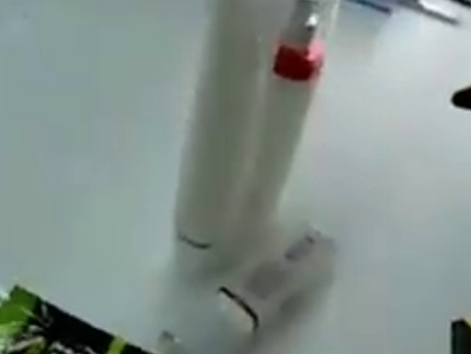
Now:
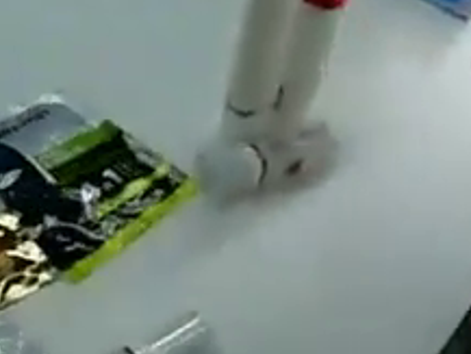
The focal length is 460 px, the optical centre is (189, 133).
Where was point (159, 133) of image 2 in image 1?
[93, 288]
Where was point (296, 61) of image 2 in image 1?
[262, 157]
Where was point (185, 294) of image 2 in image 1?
out of view
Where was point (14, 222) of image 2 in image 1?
out of view
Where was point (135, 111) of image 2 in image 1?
[52, 259]
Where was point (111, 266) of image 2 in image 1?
out of view
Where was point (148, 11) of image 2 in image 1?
[37, 85]
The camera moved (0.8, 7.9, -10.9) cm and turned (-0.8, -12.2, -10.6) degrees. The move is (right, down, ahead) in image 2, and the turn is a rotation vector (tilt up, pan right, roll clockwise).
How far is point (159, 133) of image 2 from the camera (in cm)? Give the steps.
In image 1: (93, 288)
Lens distortion: too large to triangulate
Depth by eye ≈ 36.6 cm
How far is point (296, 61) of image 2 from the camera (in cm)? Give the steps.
In image 1: (262, 157)
Lens distortion: small
With the camera's turn undone = (262, 157) rotated by (0.8, 12.2, 10.6) degrees = (361, 175)
Parallax in y = 175 − 61 = 114 px
Pixels from centre = 175 − 133 = 42 px
Depth = (focal length × move down − pixels from centre × move ahead) ÷ parallax = (460 × 7.9 − 42 × (-10.9)) ÷ 114 = (3634 − (-457.8)) ÷ 114 = 4091.8 ÷ 114 = 35.9 cm
